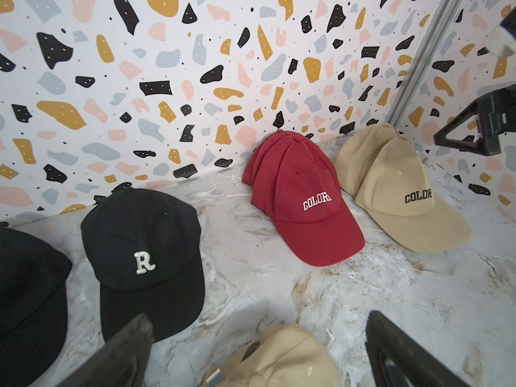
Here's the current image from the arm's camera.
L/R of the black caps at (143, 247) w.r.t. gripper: Left.
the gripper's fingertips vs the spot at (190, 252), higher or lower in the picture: Lower.
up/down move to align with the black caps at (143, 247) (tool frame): 12 cm down.
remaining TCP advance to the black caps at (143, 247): 20 cm.
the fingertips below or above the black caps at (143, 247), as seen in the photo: Below.
